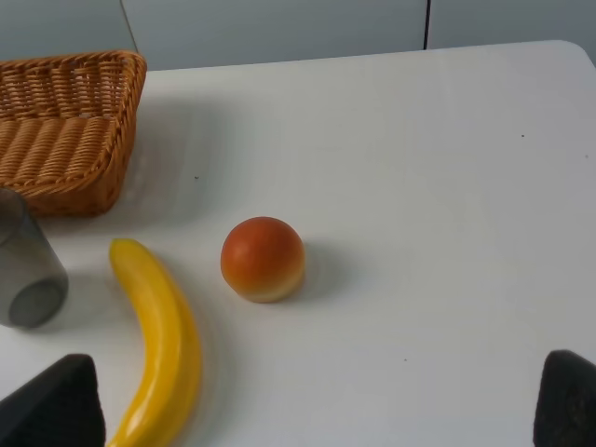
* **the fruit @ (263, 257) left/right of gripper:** left
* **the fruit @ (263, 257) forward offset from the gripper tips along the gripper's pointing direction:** 27 centimetres
